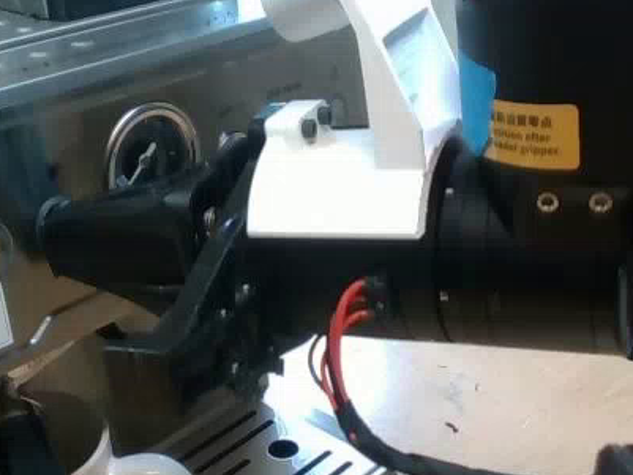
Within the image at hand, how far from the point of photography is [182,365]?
0.785 feet

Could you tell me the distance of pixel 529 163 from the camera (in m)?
0.234

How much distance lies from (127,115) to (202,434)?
0.277m

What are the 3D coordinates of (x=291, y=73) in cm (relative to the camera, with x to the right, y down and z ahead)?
(-1.1, -6.9, 41.1)

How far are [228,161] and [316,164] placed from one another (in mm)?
40

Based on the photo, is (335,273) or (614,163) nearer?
(614,163)

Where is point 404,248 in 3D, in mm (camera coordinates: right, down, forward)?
(24, 3, 258)

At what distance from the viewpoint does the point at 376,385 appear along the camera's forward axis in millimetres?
721

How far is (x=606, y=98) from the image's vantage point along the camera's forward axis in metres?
0.218

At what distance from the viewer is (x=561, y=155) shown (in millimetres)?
228

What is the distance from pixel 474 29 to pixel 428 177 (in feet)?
0.144

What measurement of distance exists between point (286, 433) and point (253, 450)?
25 mm

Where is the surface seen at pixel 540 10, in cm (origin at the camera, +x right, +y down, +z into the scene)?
(4.8, -4.9, 21.4)

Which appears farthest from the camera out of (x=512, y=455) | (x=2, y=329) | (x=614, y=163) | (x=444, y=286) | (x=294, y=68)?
(x=512, y=455)

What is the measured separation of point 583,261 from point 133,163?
0.585 ft

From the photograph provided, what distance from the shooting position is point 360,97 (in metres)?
0.450

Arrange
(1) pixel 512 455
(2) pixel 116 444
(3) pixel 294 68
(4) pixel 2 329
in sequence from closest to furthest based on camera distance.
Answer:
(4) pixel 2 329, (3) pixel 294 68, (2) pixel 116 444, (1) pixel 512 455

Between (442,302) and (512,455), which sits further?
(512,455)

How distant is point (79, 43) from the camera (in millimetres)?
352

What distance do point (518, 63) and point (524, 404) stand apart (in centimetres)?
51.3

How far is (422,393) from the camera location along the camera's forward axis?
0.712 m

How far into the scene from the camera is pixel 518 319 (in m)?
0.258

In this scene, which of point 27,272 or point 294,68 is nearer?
point 27,272
